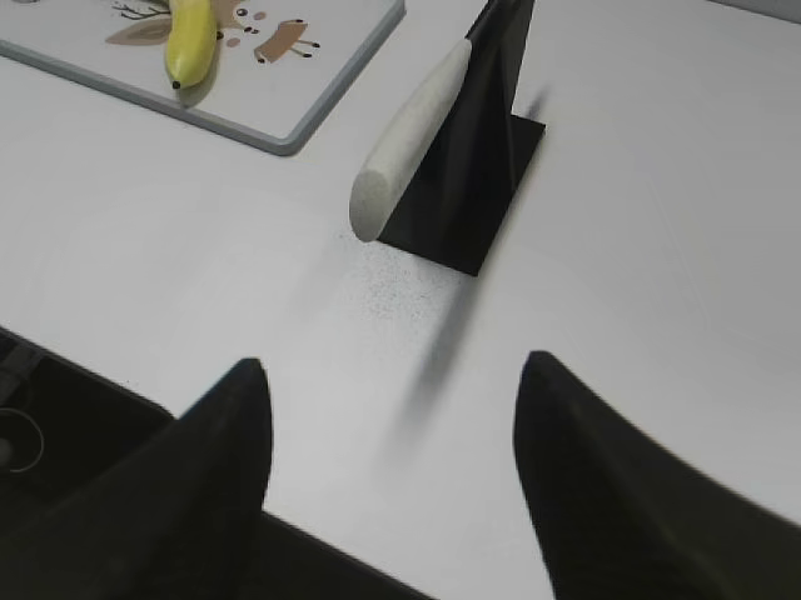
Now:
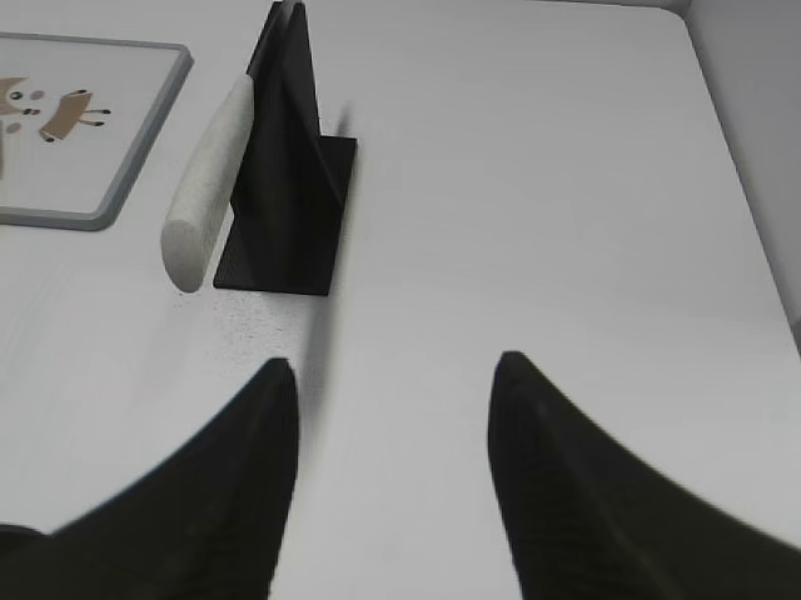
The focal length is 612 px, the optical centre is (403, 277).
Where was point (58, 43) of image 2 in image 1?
out of view
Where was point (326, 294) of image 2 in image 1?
[475, 274]
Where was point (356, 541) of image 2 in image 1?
[445, 522]
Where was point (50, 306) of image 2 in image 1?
[227, 215]
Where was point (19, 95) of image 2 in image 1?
[244, 12]
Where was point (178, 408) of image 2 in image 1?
[314, 340]
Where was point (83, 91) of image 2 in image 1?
[300, 21]
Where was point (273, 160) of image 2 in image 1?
[466, 130]
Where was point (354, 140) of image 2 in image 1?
[543, 126]
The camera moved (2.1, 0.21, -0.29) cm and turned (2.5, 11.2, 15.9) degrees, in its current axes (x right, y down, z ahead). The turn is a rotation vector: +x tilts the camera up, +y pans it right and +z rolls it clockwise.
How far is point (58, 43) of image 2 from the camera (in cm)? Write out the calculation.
Same point in image 1: out of view, so can't triangulate
Depth ≈ 57.1 cm
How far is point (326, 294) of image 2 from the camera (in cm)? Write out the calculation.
Same point in image 1: (475, 274)
Lens distortion: small
Without the rotation = (475, 274) rotated by (-2.5, -11.2, -15.9) degrees = (357, 297)
Disparity in x = 357 − 326 = 31 px
Pixels from centre = 357 − 403 = -46 px
Depth = (focal length × move right − pixels from centre × move ahead) / disparity = (612 × 2.1 − (-46) × (-0.29)) / 31 = (1285.2 − 13.34) / 31 = 1271.86 / 31 = 41.0 cm
